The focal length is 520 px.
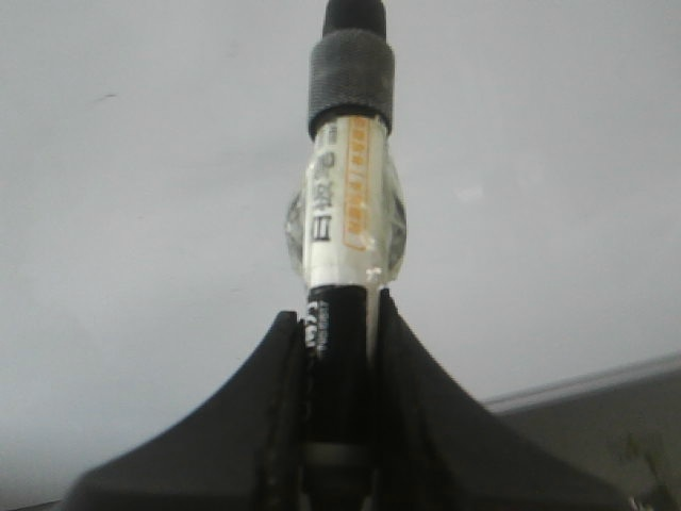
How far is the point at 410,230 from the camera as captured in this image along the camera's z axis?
0.29 metres

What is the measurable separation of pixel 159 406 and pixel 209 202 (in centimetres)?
15.9

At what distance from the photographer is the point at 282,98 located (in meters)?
0.24

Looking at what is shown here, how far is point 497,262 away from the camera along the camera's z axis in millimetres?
315

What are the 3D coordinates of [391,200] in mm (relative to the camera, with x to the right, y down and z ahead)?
(12, -7, 124)

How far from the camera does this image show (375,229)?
0.12 m

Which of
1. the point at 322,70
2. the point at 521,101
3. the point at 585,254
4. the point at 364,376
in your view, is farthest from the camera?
the point at 585,254

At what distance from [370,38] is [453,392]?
87mm

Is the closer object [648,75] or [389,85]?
[389,85]

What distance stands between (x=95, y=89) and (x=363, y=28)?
14.4 centimetres

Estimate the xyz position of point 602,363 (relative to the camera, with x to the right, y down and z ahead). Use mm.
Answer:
(191, 96, 385)

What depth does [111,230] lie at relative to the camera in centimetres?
26.4

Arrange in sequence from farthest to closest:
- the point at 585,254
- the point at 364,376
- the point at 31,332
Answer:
the point at 585,254, the point at 31,332, the point at 364,376

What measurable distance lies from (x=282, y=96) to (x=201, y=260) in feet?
0.33

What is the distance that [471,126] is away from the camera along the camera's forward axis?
0.26m

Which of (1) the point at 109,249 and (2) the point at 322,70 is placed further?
(1) the point at 109,249

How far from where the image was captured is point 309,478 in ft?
0.32

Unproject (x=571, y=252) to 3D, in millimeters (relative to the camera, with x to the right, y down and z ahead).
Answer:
(140, 13, 319)

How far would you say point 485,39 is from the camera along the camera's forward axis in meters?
0.24

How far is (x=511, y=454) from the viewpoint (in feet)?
0.22

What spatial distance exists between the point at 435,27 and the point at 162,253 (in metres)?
0.18

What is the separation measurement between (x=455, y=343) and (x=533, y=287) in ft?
0.20

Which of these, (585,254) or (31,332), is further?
(585,254)
